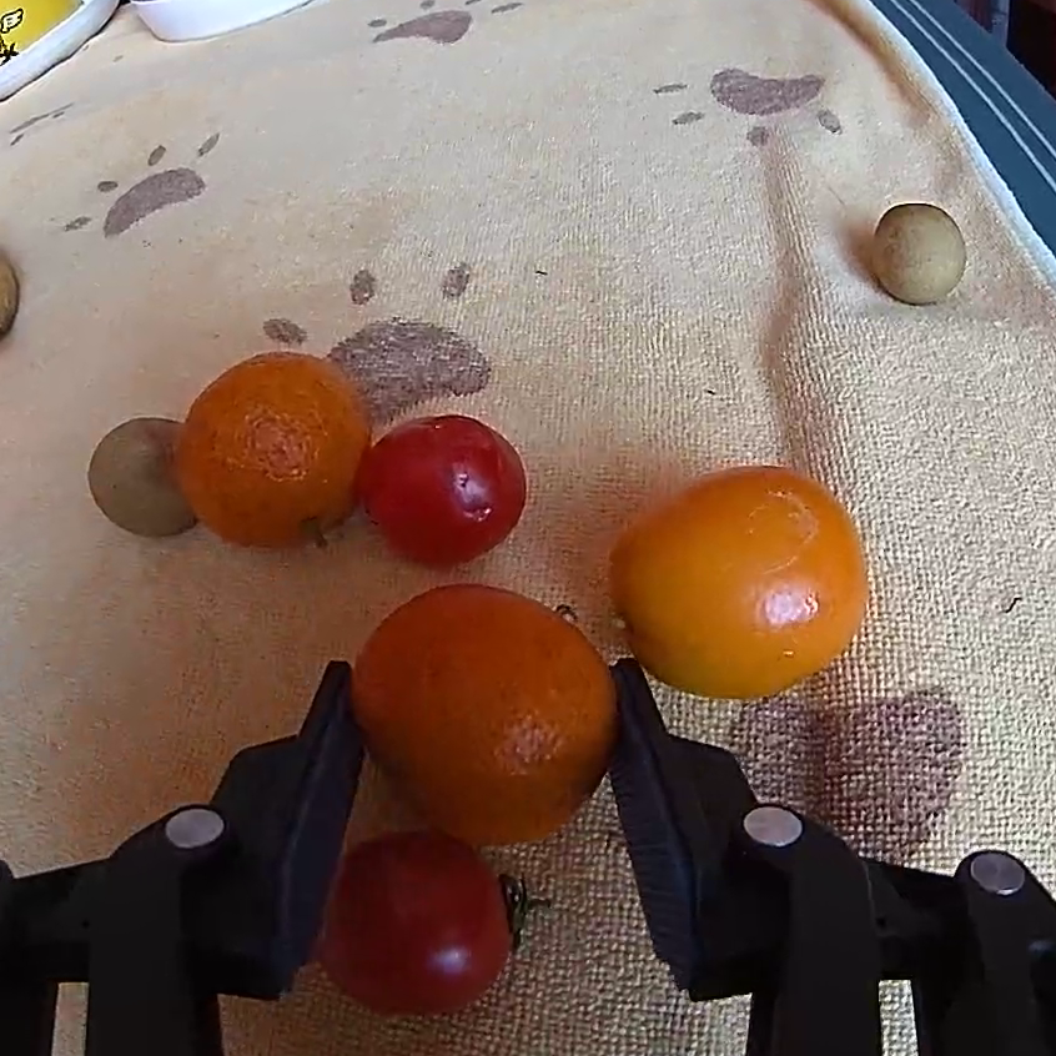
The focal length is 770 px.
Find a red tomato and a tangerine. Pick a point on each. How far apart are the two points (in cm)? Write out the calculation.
Red tomato: pixel (416, 924), depth ≈ 9.2 cm
Tangerine: pixel (272, 449), depth ≈ 13.4 cm
Offset across the image ≈ 7.2 cm
Depth offset = 13.4 - 9.2 = 4.2 cm
Distance = √(offset across the image² + depth offset²) = √(7.2² + 4.2²) = 8.3 cm
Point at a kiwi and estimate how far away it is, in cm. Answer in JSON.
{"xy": [141, 477], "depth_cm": 15.1}
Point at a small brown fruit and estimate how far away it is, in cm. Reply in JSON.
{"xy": [918, 252], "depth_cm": 15.5}
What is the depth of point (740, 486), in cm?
11.3
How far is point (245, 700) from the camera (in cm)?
13.7
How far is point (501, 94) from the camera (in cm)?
25.7
